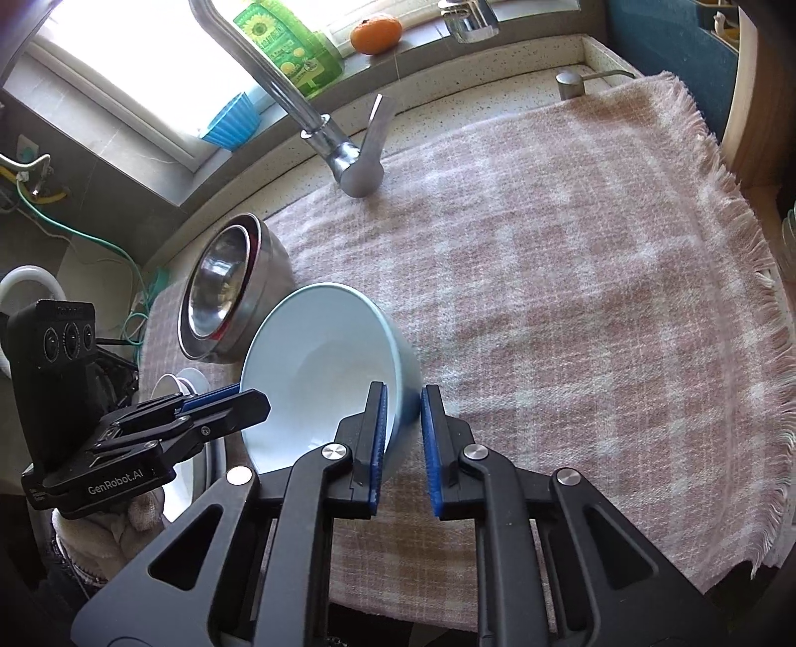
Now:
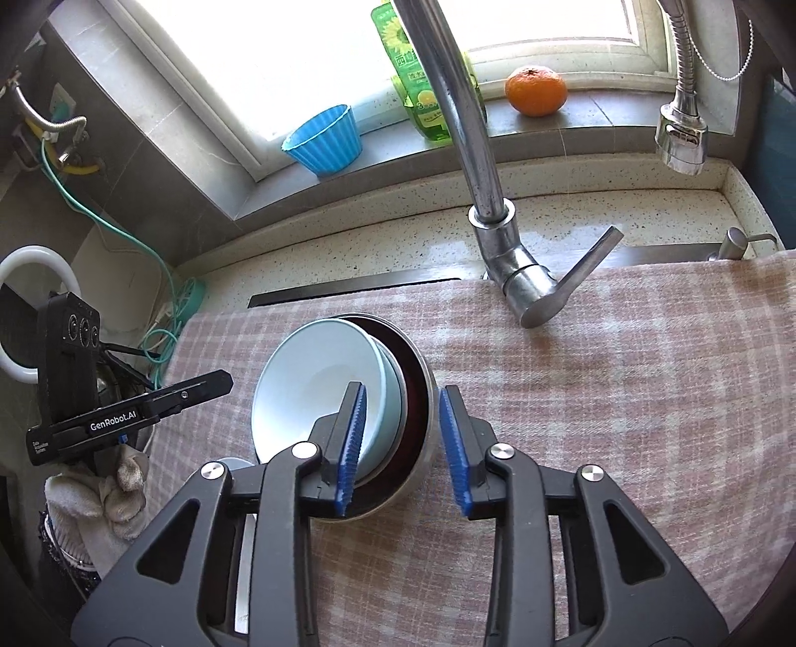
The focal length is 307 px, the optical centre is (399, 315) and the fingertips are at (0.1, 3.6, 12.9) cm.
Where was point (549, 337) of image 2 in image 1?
[379, 200]
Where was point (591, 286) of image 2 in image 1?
[417, 155]
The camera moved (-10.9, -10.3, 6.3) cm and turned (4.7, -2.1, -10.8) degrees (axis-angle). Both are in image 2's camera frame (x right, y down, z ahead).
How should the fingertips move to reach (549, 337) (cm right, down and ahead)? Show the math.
In image 1: (379, 200)
Lens distortion: too large to triangulate
Estimated depth ≈ 22.2 cm
Right of the camera ≈ 11.9 cm
Down from the camera ≈ 1.8 cm
From the fingertips = (right, down, depth) − fingertips = (11.9, 1.8, 22.2) − (0.1, 3.6, 12.9) = (11.8, -1.8, 9.3) cm
Would the fingertips close on that exact spot? no
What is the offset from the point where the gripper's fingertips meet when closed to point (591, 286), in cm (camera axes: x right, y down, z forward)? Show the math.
In image 1: (417, 155)
Lens distortion: too large to triangulate
Estimated depth ≈ 22.4 cm
Right of the camera ≈ 16.4 cm
Down from the camera ≈ -2.5 cm
From the fingertips = (right, down, depth) − fingertips = (16.4, -2.5, 22.4) − (0.1, 3.6, 12.9) = (16.3, -6.1, 9.5) cm
Would the fingertips close on that exact spot? no
